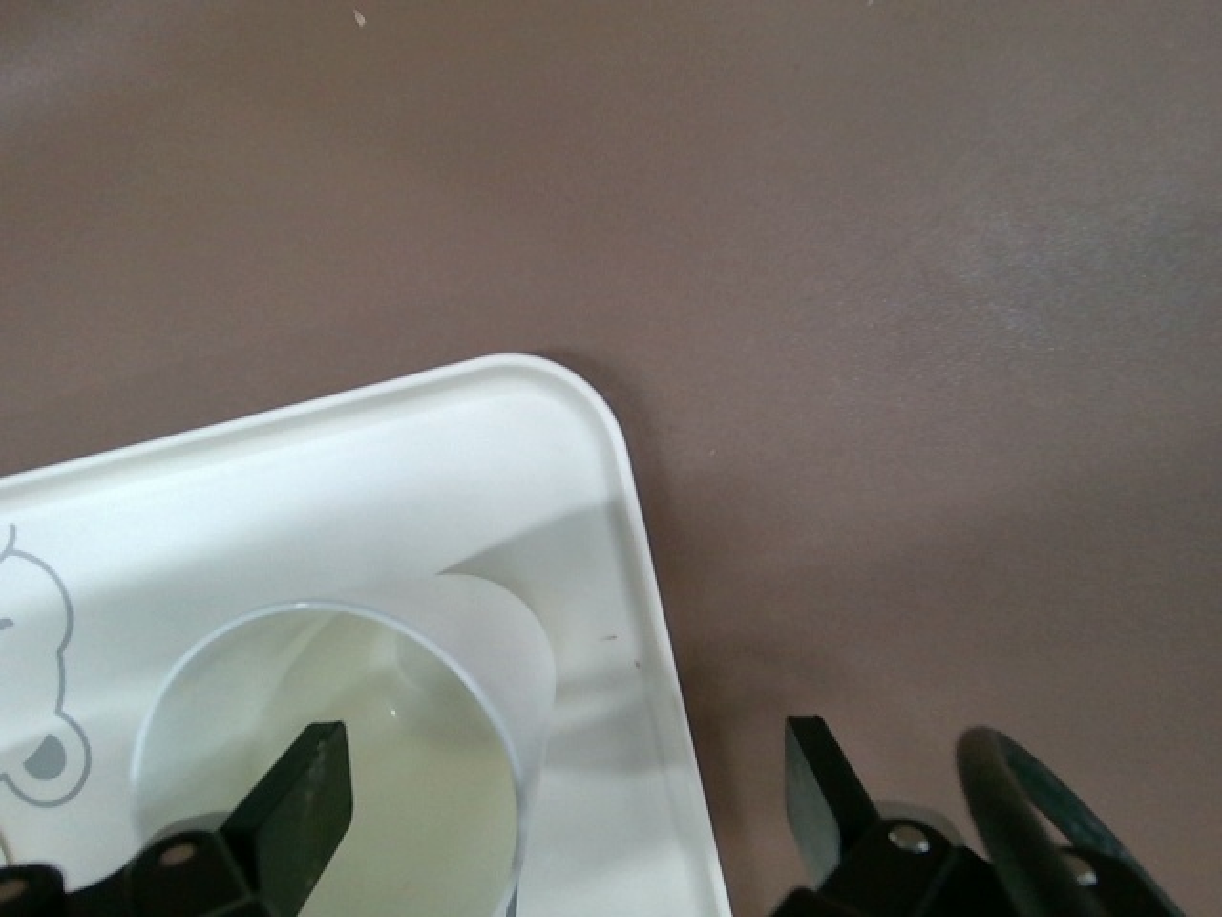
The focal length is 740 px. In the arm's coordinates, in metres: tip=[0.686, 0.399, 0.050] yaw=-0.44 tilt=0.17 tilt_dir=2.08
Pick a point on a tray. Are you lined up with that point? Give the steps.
Tray: at (485, 469)
Spot straight below the gripper: (600, 665)
Error right in the picture: about -0.032 m
Error up in the picture: about 0.057 m
Picture right, in the arm's axes = (cos(yaw), sin(yaw)) = (cos(-0.44), sin(-0.44)) = (0.905, -0.426)
Picture up, in the arm's axes = (-sin(yaw), cos(yaw)) = (0.426, 0.905)
Move = error right * picture right + error up * picture up = -0.032 * (0.905, -0.426) + 0.057 * (0.426, 0.905) = (-0.005, 0.065) m
Target = tip + move = (0.686, 0.399) + (-0.005, 0.065) = (0.681, 0.464) m
Distance to move = sqrt((-0.005)^2 + 0.065^2) = 0.065 m
Lined up (within 0.02 m)? 0.065 >= 0.02, so no
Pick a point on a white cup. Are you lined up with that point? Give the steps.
White cup: at (451, 774)
Spot straight below the gripper: (600, 665)
Error right in the picture: about -0.040 m
Error up in the picture: about -0.028 m
Picture right, in the arm's axes = (cos(yaw), sin(yaw)) = (cos(-0.44), sin(-0.44)) = (0.905, -0.426)
Picture up, in the arm's axes = (-sin(yaw), cos(yaw)) = (0.426, 0.905)
Move = error right * picture right + error up * picture up = -0.040 * (0.905, -0.426) + (-0.028) * (0.426, 0.905) = (-0.048, -0.008) m
Target = tip + move = (0.686, 0.399) + (-0.048, -0.008) = (0.638, 0.391) m
Distance to move = sqrt((-0.048)^2 + (-0.008)^2) = 0.049 m
Lined up (within 0.02 m)? 0.049 >= 0.02, so no
